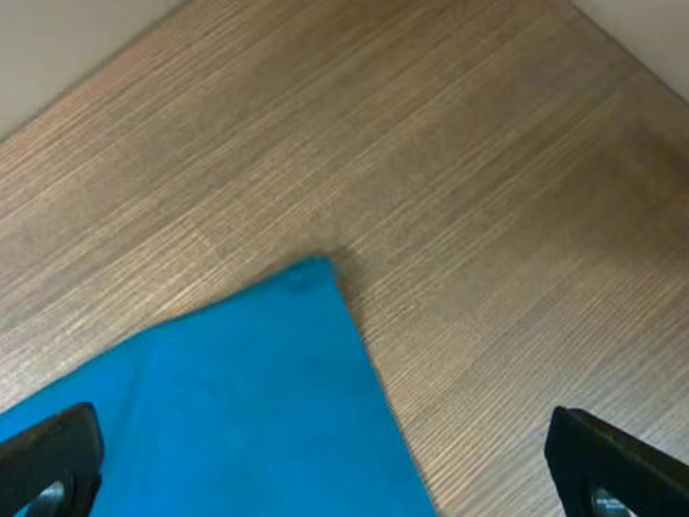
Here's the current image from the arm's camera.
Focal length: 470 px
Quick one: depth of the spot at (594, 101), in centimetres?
32.7 cm.
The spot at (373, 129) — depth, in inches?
12.9 in.
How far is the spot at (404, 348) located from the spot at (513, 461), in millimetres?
94 mm.
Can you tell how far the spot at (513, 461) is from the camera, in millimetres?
285 mm.
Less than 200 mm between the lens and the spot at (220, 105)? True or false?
False.
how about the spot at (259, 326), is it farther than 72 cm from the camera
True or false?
False.
